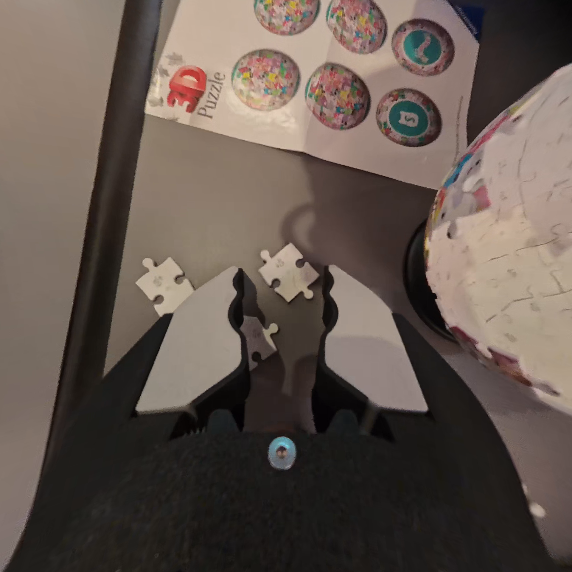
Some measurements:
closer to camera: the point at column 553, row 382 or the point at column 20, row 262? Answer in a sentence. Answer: The point at column 553, row 382 is closest.
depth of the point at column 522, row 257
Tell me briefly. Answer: Somewhere near 68 mm.
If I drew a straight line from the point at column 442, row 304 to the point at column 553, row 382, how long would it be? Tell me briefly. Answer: ~41 mm
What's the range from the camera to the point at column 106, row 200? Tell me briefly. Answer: About 147 mm from the camera.
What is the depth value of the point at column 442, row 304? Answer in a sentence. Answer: The depth is 106 mm.
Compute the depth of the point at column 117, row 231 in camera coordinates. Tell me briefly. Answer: Close to 145 mm.
